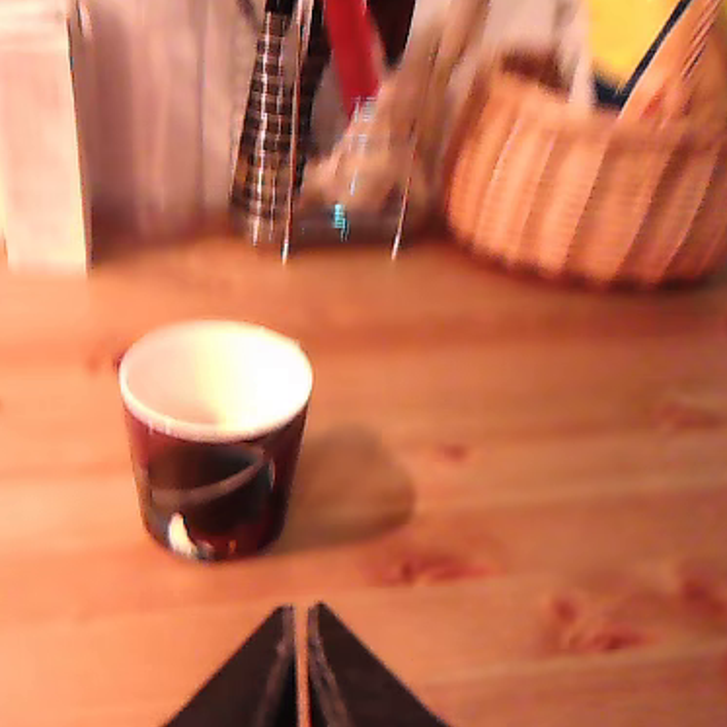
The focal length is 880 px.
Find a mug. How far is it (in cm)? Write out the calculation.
Pixel: (215, 390)
Endpoints: (215, 320), (215, 560)
Span in pixels = 560 − 320 = 240 px
True span ≈ 10.9 cm
Depth = focal length × true span / span in pixels = 880 × 10.9 / 240 = 40.0 cm
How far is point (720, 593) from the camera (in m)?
0.399
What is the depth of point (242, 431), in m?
0.345
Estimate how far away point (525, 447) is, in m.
0.475
